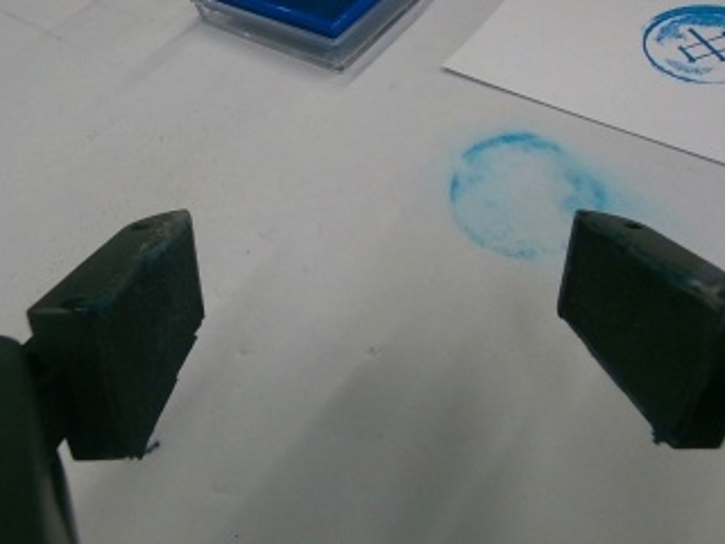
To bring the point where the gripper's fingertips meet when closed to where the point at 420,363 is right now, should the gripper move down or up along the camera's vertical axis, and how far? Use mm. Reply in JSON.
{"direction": "down", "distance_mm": 29}

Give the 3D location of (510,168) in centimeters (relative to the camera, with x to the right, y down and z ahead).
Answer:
(4.8, -3.3, 15.9)

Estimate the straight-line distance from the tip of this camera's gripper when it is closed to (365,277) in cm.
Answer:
3.8

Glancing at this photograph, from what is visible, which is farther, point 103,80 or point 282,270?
point 103,80

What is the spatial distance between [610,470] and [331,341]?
7.4 cm

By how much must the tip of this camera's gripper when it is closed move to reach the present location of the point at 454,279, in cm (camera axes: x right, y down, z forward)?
(2.3, 0.7, 3.3)

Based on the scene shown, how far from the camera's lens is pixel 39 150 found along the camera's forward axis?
199 mm

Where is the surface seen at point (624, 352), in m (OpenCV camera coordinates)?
(0.045, 0.014, 0.085)

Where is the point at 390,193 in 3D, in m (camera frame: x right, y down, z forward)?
(0.009, -0.025, 0.160)

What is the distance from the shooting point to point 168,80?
21.1 centimetres

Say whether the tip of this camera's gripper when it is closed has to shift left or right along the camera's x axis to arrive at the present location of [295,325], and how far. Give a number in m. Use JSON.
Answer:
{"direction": "left", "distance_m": 0.022}

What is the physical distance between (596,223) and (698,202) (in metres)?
0.074

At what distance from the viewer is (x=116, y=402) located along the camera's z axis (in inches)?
2.77

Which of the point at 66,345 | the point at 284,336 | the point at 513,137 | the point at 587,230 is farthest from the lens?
the point at 513,137

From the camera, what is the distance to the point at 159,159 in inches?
7.30

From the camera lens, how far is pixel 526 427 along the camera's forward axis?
0.117 meters

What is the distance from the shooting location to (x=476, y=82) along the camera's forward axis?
0.182m

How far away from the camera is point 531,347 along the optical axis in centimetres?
12.7

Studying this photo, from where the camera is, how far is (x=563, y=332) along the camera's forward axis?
12.8cm

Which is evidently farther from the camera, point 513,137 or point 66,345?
point 513,137

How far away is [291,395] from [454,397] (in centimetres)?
4.2

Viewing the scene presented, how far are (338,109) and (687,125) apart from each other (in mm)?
117

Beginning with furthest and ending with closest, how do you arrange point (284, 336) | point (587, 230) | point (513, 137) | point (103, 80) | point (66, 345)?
point (103, 80) > point (513, 137) > point (284, 336) > point (587, 230) > point (66, 345)

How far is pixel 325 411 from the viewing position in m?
0.126

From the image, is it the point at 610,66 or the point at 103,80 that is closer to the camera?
the point at 610,66

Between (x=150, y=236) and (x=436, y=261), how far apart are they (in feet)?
0.271

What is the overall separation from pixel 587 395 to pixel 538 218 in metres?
0.054
